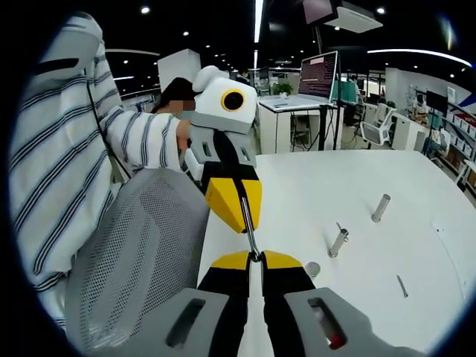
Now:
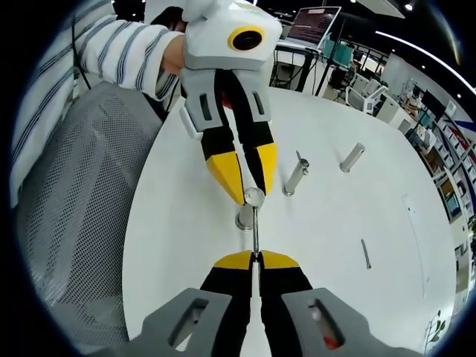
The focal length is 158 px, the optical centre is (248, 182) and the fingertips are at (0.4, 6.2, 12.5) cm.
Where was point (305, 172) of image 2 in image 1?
[345, 239]
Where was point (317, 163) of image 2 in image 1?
[353, 224]
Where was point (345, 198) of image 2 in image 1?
[379, 246]
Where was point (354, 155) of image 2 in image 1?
[382, 205]
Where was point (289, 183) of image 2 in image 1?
[333, 247]
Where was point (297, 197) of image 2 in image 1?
[340, 257]
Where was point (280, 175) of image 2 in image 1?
[325, 242]
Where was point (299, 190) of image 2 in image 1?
[341, 251]
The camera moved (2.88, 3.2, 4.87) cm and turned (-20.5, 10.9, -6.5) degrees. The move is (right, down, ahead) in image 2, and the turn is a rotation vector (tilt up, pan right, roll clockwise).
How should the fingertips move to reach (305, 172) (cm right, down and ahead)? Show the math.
In image 1: (345, 239)
Lens distortion: too large to triangulate
Depth ≈ 17.8 cm
Right of the camera ≈ 6.8 cm
Down from the camera ≈ -1.1 cm
Offset = (right, down, depth) - fingertips = (6.8, -1.1, 17.8) - (0.4, 6.2, 12.5) = (6.4, -7.3, 5.3) cm
Between the fingers? no
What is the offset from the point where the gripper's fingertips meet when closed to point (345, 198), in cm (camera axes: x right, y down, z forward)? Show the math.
In image 1: (379, 246)
Lens distortion: too large to triangulate
Depth ≈ 23.5 cm
Right of the camera ≈ 16.8 cm
Down from the camera ≈ 2.9 cm
Offset = (right, down, depth) - fingertips = (16.8, 2.9, 23.5) - (0.4, 6.2, 12.5) = (16.4, -3.3, 11.0) cm
Between the fingers? no
